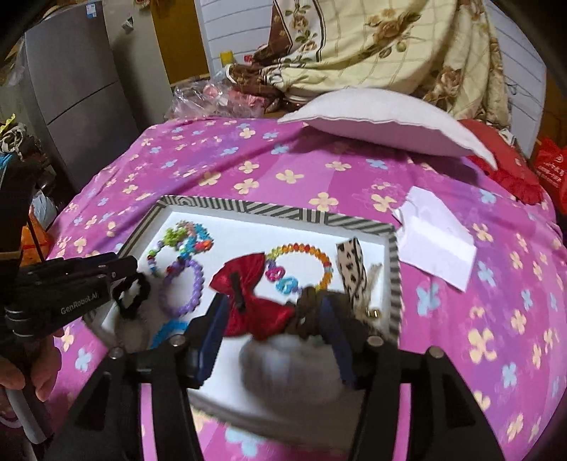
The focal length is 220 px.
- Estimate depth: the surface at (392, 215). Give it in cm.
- It's roughly 27.6 cm from the lens.
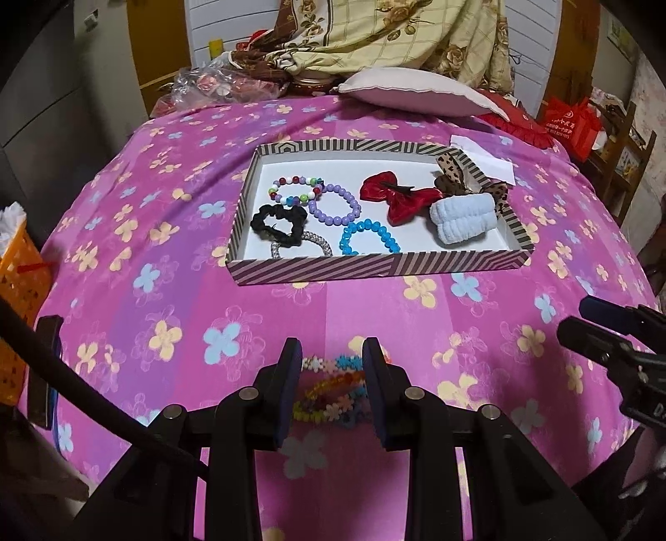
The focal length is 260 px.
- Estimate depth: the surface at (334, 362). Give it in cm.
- It's roughly 19.7 cm from the lens.
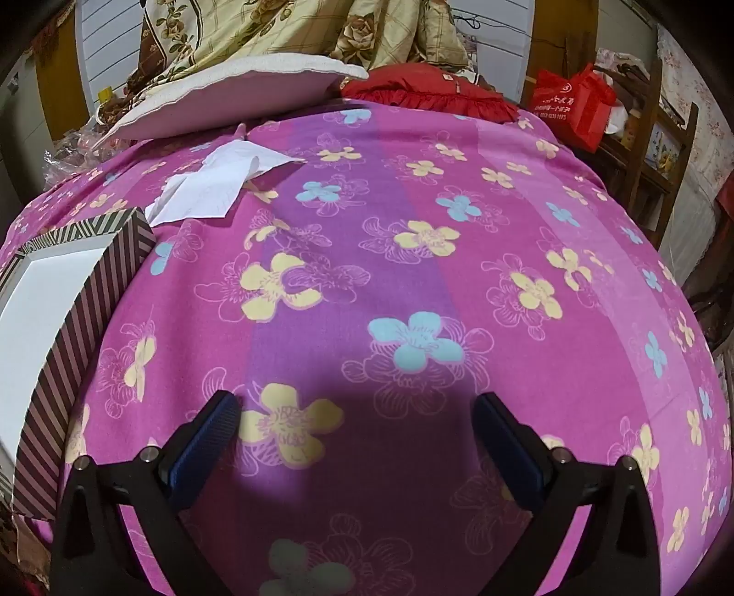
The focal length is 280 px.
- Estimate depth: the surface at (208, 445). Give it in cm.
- It's roughly 7.9 cm from the lens.
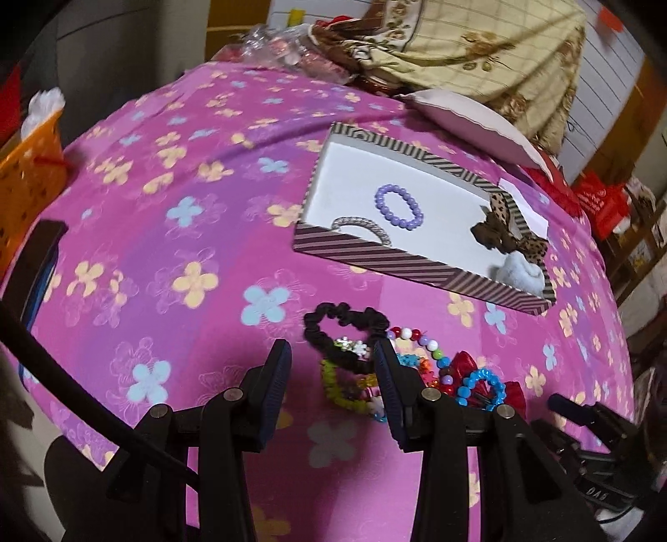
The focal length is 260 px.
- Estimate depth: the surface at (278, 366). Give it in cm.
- It's roughly 9.8 cm from the lens.
